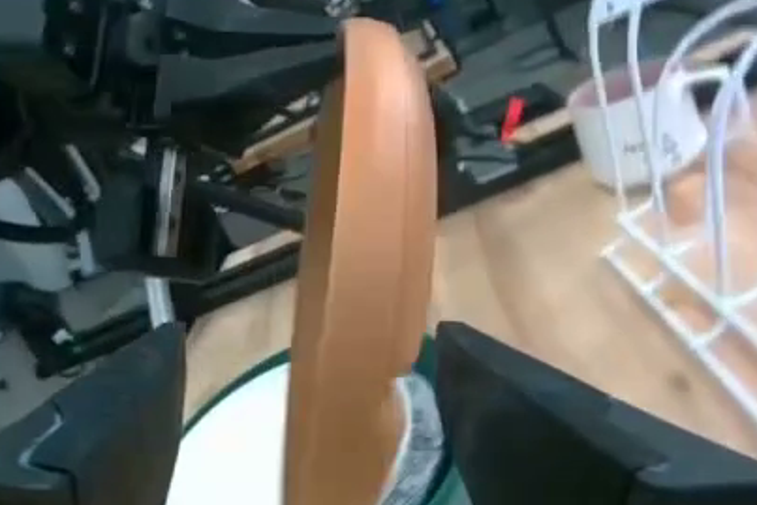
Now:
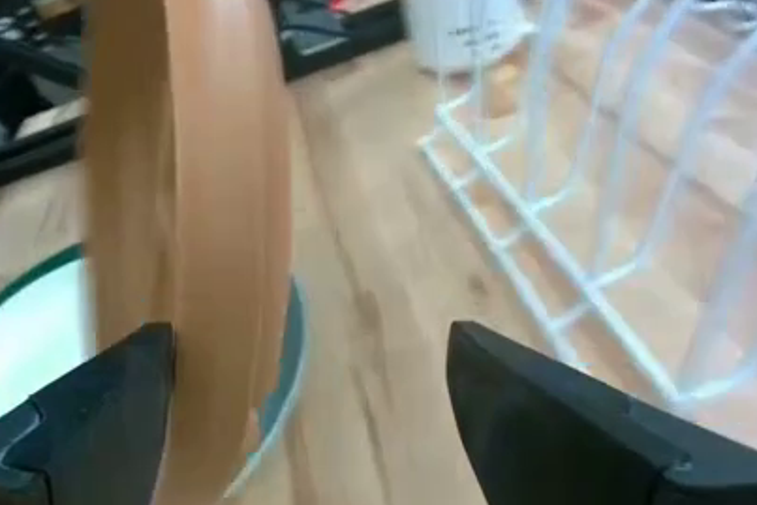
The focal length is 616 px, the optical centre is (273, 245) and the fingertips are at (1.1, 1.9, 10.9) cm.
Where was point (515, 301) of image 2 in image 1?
[723, 396]
